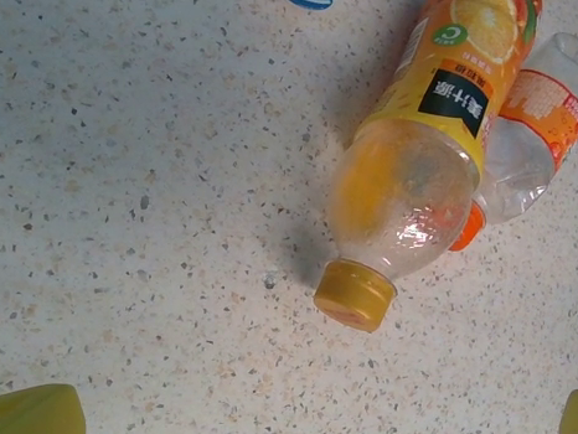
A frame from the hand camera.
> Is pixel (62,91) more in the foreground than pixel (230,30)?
yes
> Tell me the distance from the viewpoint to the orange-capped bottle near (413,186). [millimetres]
192 mm
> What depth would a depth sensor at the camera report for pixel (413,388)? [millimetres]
254 mm
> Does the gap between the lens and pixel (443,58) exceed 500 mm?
no
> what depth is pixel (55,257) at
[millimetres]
174 mm
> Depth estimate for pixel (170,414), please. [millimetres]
187 mm
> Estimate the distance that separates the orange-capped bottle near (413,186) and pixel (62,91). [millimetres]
137 mm
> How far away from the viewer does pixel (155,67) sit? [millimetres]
201 mm
